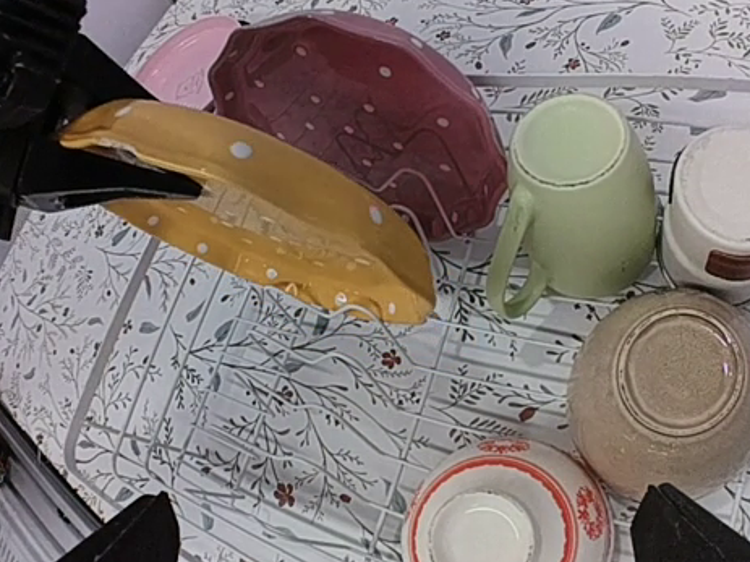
[INFO] sideways offset of the dish rack seen at x=292, y=423 from fingertips: 7.6 cm to the left
[INFO] jaw alignment to the white-and-red patterned bowl seen at x=509, y=540: 4.7 cm to the right, 11.7 cm down
[INFO] the maroon dotted plate seen at x=342, y=86 vert. offset from the gripper's centerline, wrist cam: 4.0 cm up
[INFO] the tan bowl seen at x=671, y=402 side relative to gripper (left/right): right
[INFO] side offset from the fingertips to the maroon dotted plate seen at x=342, y=86: 3.2 cm to the left
[INFO] measured depth of the tan bowl seen at x=671, y=402: 21.1 cm
